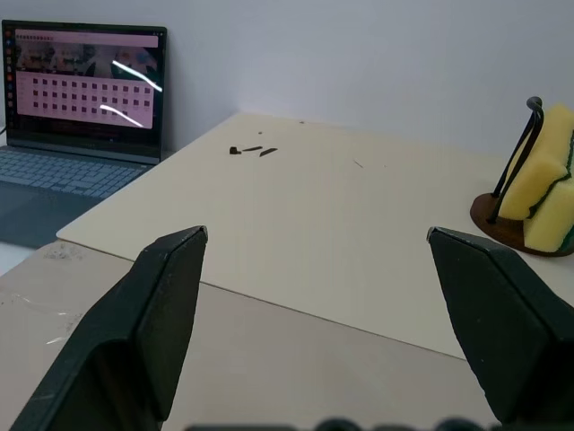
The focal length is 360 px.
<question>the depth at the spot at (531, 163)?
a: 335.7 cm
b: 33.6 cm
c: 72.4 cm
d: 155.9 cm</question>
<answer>b</answer>
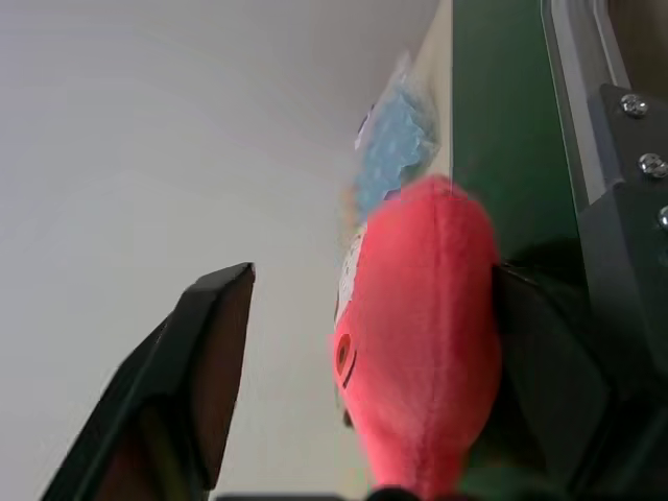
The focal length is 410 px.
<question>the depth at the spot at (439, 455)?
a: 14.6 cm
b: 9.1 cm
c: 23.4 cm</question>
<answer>b</answer>
